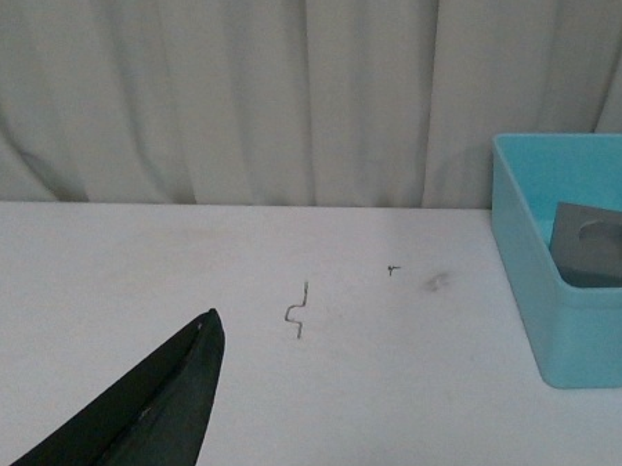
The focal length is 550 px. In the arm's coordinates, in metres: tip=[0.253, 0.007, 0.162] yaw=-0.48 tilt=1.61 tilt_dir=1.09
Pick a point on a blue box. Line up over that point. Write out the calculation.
Blue box: at (607, 338)
Where the gripper would land: below the image
Error right in the image ≈ 0.151 m
Error up in the image ≈ 0.210 m
Image right, in the arm's axes = (cos(yaw), sin(yaw)) = (cos(-0.48), sin(-0.48)) = (0.887, -0.462)
Image up, in the arm's axes = (-sin(yaw), cos(yaw)) = (0.462, 0.887)
Move = error right × image right + error up × image up = 0.151 × (0.887, -0.462) + 0.210 × (0.462, 0.887) = (0.231, 0.117) m
Goal = tip + move = (0.253, 0.007) + (0.231, 0.117) = (0.484, 0.124) m
Distance to move = √(0.231² + 0.117²) = 0.259 m
Already lined up (within 0.02 m)? 0.259 ≥ 0.02, so no
